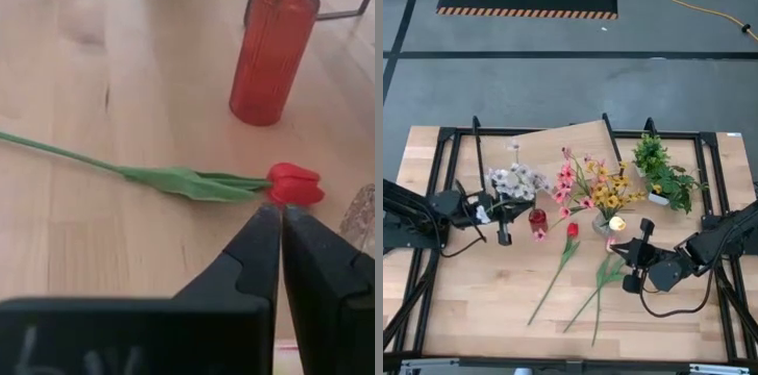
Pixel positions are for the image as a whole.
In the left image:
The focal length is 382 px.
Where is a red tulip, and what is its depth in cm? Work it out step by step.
Location: (290, 183)
Endpoints: (271, 183), (321, 187)
Span in pixels = sqrt((321 - 271)^2 + (187 - 183)^2) = 50 px
Physical span ≈ 4.0 cm
Distance = focal length * physical span / span in pixels = 382 * 4.0 / 50 = 30.6 cm
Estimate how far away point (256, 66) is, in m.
0.313
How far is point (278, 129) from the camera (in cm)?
35.2
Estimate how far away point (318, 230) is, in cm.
8.7
